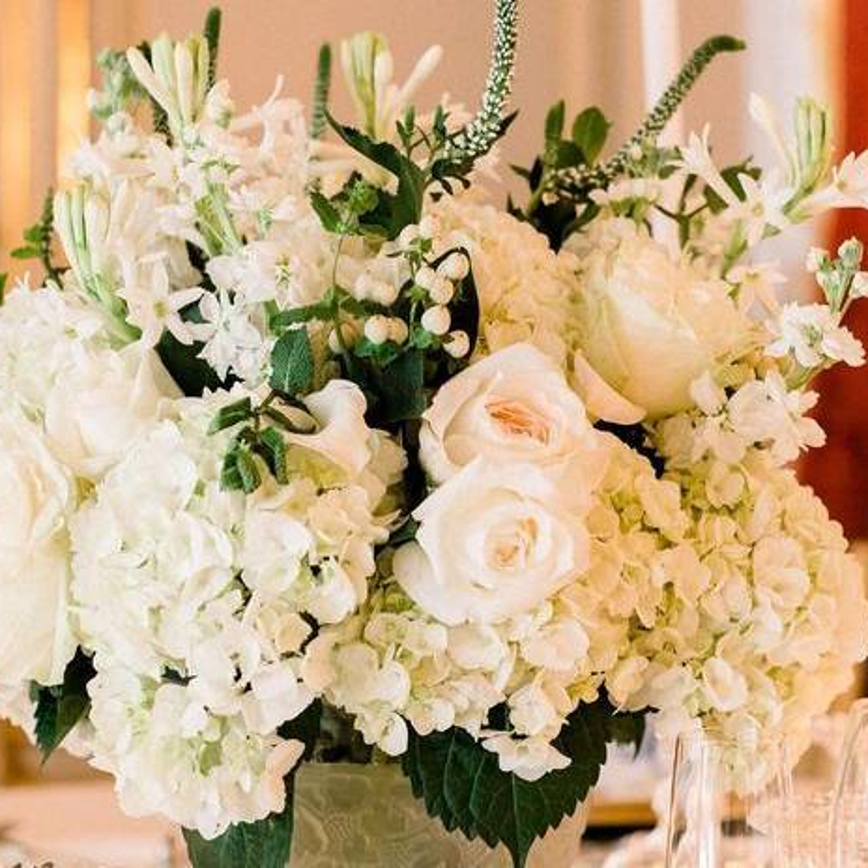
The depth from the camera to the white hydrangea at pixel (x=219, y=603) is 101.9 cm.
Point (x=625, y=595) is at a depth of 105.2 cm.
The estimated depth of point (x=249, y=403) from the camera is 102.6 cm.
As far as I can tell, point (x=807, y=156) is 111.4 cm from the camera.
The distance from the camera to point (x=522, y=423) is 103.2 cm.
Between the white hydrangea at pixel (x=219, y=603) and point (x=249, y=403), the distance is 7.6 cm.
